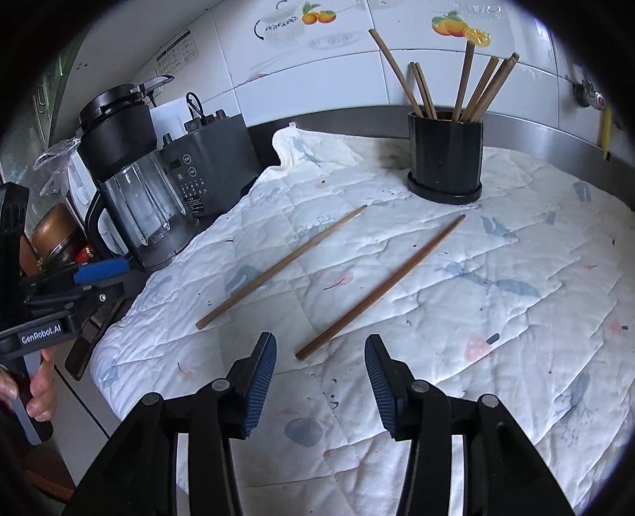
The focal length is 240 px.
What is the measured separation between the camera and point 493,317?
0.487 feet

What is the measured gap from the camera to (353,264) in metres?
0.224

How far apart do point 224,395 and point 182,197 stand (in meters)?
0.414

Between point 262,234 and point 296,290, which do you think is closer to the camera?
point 296,290

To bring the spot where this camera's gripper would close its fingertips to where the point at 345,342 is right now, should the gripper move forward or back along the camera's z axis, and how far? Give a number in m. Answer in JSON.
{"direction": "forward", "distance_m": 0.038}

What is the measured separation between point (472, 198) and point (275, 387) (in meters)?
0.310

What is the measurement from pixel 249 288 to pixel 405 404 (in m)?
0.189

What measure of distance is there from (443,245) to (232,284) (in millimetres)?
216

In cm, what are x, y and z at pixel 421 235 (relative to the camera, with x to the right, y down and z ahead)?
(10.8, -4.0, 23.7)

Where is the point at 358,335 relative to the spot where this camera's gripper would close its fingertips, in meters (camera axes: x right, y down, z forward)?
(0.027, 0.008, 0.040)

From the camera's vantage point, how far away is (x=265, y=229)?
0.306 meters

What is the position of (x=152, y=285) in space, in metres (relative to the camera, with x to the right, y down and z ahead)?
(-0.223, 0.015, 0.269)

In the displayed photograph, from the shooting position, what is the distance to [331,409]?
13.3cm

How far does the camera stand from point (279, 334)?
0.606ft

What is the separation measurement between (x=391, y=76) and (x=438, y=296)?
37.8cm

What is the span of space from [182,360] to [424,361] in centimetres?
19.5

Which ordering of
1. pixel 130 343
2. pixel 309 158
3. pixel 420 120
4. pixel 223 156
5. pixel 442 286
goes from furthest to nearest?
1. pixel 309 158
2. pixel 223 156
3. pixel 420 120
4. pixel 130 343
5. pixel 442 286

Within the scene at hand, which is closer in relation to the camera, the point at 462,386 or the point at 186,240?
the point at 462,386

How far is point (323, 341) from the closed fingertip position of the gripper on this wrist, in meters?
0.045

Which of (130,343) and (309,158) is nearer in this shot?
(130,343)

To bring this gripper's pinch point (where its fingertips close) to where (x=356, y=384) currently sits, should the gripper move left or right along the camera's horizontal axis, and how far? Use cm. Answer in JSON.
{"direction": "right", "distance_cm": 2.3}

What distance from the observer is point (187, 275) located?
0.269 meters

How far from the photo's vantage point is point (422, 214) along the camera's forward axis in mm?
263

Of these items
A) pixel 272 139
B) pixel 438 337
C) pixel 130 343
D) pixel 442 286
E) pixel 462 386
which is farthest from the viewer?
pixel 272 139

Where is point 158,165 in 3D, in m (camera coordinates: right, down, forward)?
(-0.249, -0.169, 0.290)

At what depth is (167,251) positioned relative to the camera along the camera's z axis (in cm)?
33.5

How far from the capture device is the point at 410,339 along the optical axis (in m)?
0.157
